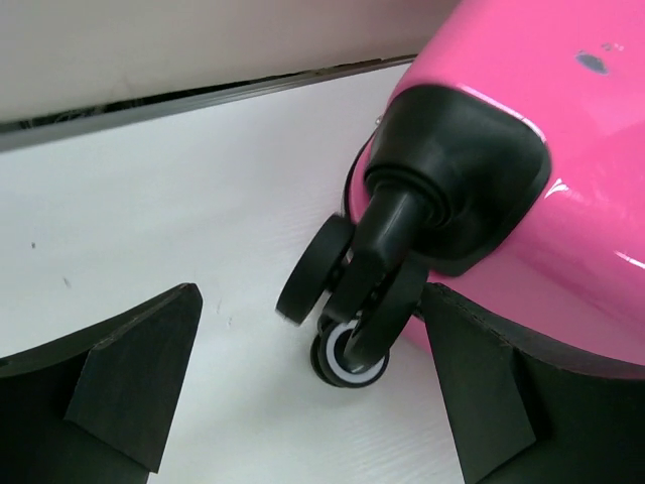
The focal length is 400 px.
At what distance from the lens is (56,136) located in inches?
15.71

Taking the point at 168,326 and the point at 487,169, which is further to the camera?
the point at 487,169

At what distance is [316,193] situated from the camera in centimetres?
40.1

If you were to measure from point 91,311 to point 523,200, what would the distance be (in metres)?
0.34

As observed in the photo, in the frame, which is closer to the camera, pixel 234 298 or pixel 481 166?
pixel 481 166

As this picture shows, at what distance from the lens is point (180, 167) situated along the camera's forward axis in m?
0.40

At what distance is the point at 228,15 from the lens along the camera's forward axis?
37.1 centimetres

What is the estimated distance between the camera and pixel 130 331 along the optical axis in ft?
0.32

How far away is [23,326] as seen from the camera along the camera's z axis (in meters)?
0.33

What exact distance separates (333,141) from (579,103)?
0.28 metres

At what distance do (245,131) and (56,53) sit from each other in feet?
0.58

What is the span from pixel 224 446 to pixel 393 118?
10.70 inches

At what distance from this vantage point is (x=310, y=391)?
0.33 meters

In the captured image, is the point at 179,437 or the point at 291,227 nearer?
the point at 179,437

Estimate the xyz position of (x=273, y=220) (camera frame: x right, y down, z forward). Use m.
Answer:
(-0.050, -0.027, 0.385)

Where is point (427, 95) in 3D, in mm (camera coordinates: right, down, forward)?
(45, -67, 173)

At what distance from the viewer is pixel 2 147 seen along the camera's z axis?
38.8 centimetres

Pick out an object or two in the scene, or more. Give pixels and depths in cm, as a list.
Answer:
- corner housings (459,171): 16.4 cm
